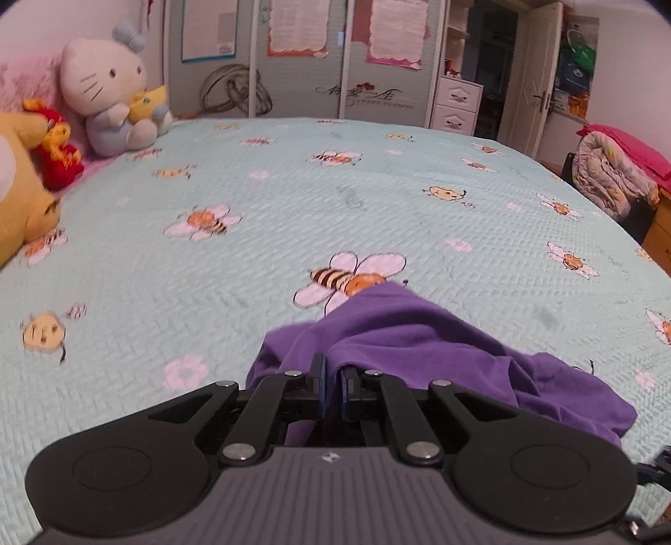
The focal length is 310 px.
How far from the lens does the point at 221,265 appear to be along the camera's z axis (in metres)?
0.451

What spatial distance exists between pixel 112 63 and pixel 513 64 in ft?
11.827

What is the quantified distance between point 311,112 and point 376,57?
65.6 centimetres

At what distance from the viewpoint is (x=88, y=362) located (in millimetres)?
285

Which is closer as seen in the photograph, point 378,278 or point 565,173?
point 378,278

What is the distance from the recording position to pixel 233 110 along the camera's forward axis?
199.9 centimetres

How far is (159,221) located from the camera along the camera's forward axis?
534 mm

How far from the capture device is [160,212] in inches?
22.14

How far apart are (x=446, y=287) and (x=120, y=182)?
33.50 inches

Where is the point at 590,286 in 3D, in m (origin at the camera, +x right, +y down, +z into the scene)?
(0.542, 0.005, 0.482)

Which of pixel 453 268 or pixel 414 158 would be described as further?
pixel 414 158

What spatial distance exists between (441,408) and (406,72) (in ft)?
8.133

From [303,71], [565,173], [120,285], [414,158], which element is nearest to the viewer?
[120,285]

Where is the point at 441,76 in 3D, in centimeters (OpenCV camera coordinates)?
(84.9, -158.9, 188.5)

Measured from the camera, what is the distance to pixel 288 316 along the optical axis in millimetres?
383

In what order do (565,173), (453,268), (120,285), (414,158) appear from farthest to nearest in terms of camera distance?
(565,173) → (414,158) → (453,268) → (120,285)

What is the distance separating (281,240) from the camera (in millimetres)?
513

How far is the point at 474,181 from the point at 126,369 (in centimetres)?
96.3

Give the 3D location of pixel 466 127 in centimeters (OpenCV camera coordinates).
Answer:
(112.0, -128.9, 215.6)

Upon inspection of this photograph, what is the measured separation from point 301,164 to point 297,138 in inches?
12.00

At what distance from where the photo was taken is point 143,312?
359mm

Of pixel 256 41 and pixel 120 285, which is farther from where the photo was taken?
pixel 256 41

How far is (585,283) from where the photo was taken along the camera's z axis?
49.2 centimetres
